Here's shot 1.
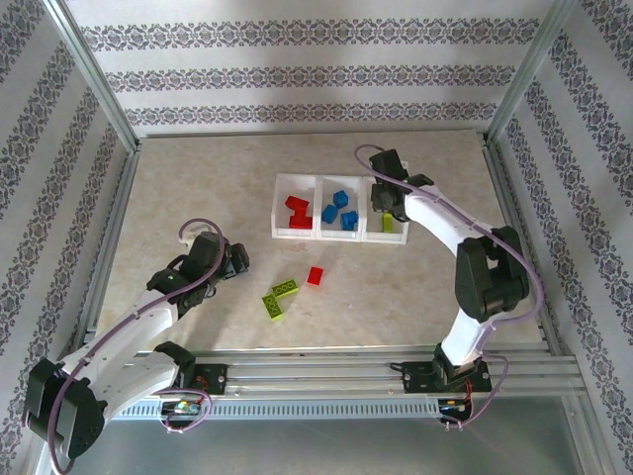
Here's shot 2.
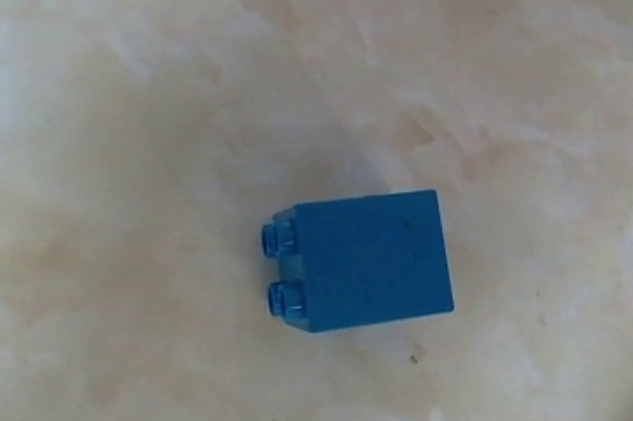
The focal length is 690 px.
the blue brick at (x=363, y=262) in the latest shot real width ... 32 millimetres.
